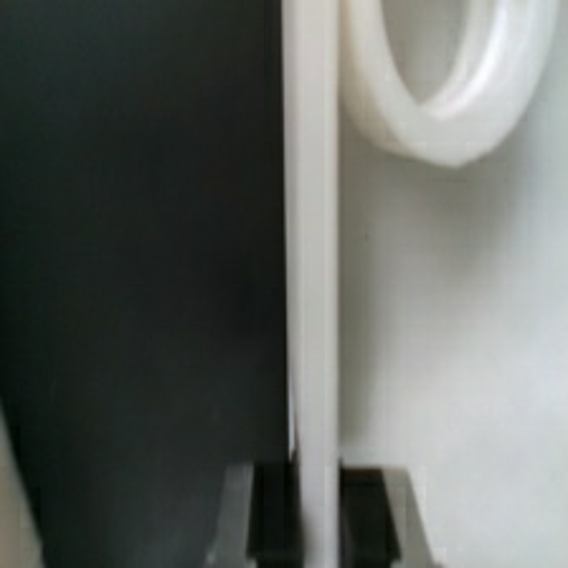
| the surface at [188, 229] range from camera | 0.103 m. |
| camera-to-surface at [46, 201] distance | 0.101 m. |
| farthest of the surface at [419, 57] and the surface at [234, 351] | The surface at [234, 351]. |
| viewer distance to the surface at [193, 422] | 0.110 m. |
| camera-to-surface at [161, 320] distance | 0.106 m. |
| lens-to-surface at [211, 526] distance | 0.114 m. |
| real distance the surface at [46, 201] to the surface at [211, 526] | 0.065 m. |
